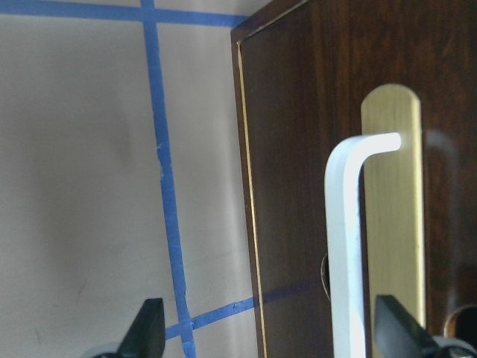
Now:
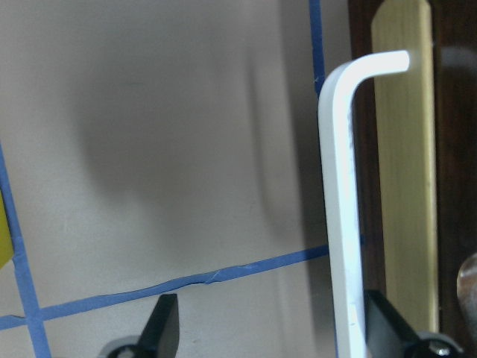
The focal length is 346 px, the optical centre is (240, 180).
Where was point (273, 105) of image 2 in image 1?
[108, 174]
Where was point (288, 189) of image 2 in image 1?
[129, 266]
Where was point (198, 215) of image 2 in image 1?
[9, 306]
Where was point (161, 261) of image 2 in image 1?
out of view
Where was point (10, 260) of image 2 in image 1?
out of view
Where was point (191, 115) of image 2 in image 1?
out of view
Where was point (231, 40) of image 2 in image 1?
[51, 103]
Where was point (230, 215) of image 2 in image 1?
[54, 302]
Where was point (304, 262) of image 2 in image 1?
hidden
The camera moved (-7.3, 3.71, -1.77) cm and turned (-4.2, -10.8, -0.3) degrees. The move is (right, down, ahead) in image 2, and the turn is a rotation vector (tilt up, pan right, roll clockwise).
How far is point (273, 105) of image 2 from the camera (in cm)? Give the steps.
Same point in image 1: (108, 174)
Lens distortion: small
Without the rotation = (108, 174) rotated by (4.2, 10.8, 0.3) degrees = (178, 149)
Disparity in x = 178 - 273 = -95 px
Pixels from centre = 178 - 240 = -62 px
Depth = (focal length * move right - pixels from centre * move ahead) / disparity = (346 * (-7.3) - (-62) * (-1.77)) / (-95) = (-2525.8 - 109.74) / (-95) = -2635.54 / (-95) = 27.7 cm
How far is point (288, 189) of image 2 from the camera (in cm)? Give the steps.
Same point in image 1: (129, 266)
Lens distortion: small
Without the rotation = (129, 266) rotated by (4.2, 10.8, 0.3) degrees = (198, 236)
Disparity in x = 198 - 288 = -90 px
Pixels from centre = 198 - 240 = -42 px
Depth = (focal length * move right - pixels from centre * move ahead) / disparity = (346 * (-7.3) - (-42) * (-1.77)) / (-90) = (-2525.8 - 74.34) / (-90) = -2600.14 / (-90) = 28.9 cm
